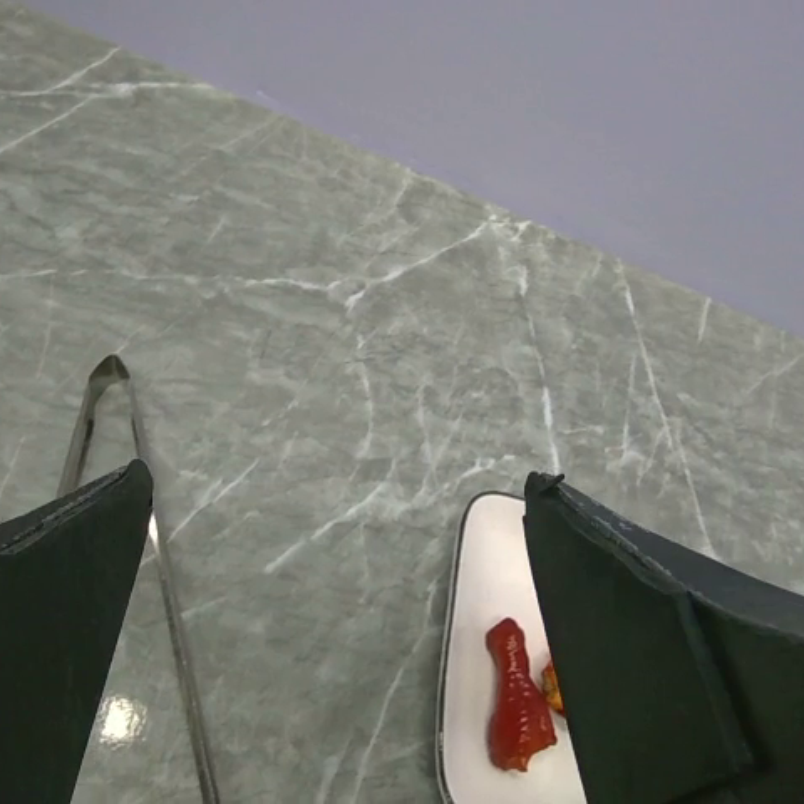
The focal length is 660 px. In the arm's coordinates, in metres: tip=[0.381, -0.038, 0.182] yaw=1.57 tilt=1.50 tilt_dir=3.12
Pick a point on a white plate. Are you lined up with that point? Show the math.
White plate: pixel (491, 587)
Going straight down, the gripper lands at: (208, 658)
Error right in the image ≈ 0.132 m
Error up in the image ≈ 0.044 m
Image right, in the arm's axes = (cos(yaw), sin(yaw)) = (cos(1.57), sin(1.57)) = (0.001, 1.000)
Image up, in the arm's axes = (-sin(yaw), cos(yaw)) = (-1.000, 0.001)
Move = error right * image right + error up * image up = 0.132 * (0.001, 1.000) + 0.044 * (-1.000, 0.001) = (-0.044, 0.132) m
Target = tip + move = (0.381, -0.038) + (-0.044, 0.132) = (0.337, 0.094) m
Distance to move = sqrt((-0.044)^2 + 0.132^2) = 0.139 m
Lined up (within 0.02 m)? 0.139 >= 0.02, so no
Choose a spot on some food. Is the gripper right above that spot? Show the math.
Food: pixel (521, 721)
Going straight down, the gripper lands at: (208, 658)
Error right in the image ≈ 0.132 m
Error up in the image ≈ -0.020 m
Image right, in the arm's axes = (cos(yaw), sin(yaw)) = (cos(1.57), sin(1.57)) = (0.001, 1.000)
Image up, in the arm's axes = (-sin(yaw), cos(yaw)) = (-1.000, 0.001)
Move = error right * image right + error up * image up = 0.132 * (0.001, 1.000) + (-0.020) * (-1.000, 0.001) = (0.020, 0.132) m
Target = tip + move = (0.381, -0.038) + (0.020, 0.132) = (0.401, 0.094) m
Distance to move = sqrt(0.020^2 + 0.132^2) = 0.134 m
Lined up (within 0.02 m)? 0.134 >= 0.02, so no
